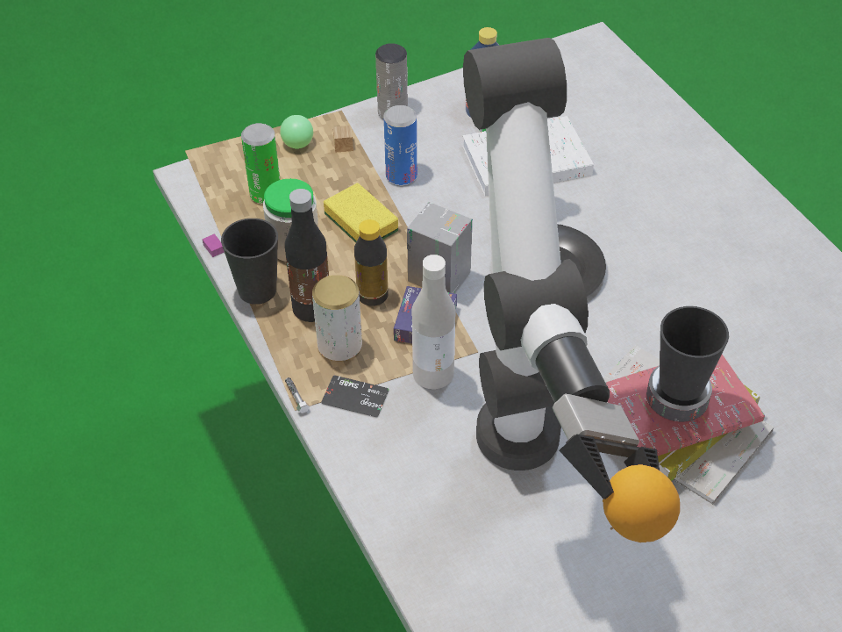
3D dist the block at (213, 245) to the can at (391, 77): 0.43 m
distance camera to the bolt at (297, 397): 1.77 m
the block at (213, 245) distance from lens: 1.97 m
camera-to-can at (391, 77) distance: 2.11 m
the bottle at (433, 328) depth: 1.70 m
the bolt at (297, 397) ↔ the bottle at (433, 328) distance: 0.23 m
